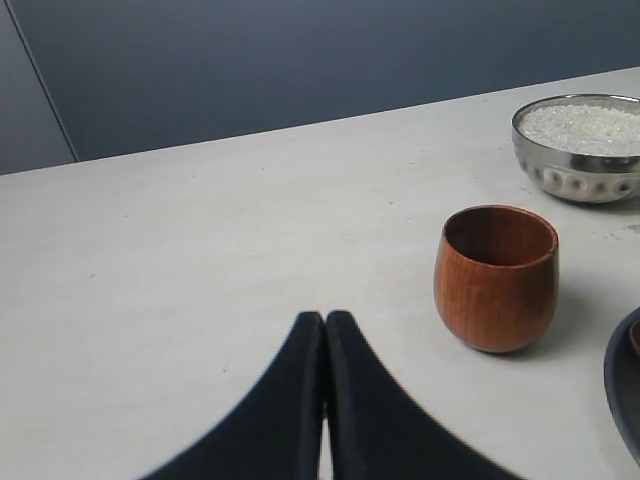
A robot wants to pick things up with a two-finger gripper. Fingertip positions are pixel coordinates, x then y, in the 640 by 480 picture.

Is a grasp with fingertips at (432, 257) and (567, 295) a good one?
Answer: Yes

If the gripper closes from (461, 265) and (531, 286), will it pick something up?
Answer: No

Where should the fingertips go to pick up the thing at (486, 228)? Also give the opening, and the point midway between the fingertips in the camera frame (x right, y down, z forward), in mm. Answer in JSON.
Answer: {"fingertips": [[423, 264], [574, 283]], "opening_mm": 90, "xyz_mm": [113, 35, 315]}

